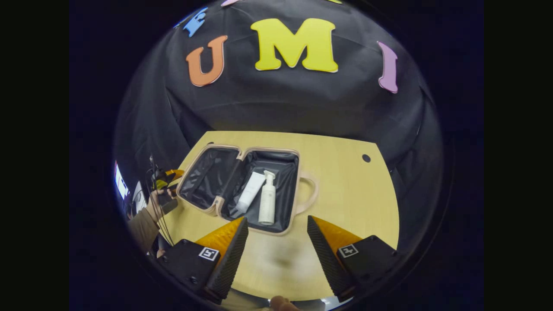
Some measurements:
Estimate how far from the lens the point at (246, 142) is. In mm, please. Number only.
705
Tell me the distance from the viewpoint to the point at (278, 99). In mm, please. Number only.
609
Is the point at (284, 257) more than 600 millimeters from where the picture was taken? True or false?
false
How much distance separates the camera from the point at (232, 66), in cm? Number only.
48.3
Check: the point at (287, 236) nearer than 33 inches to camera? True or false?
true
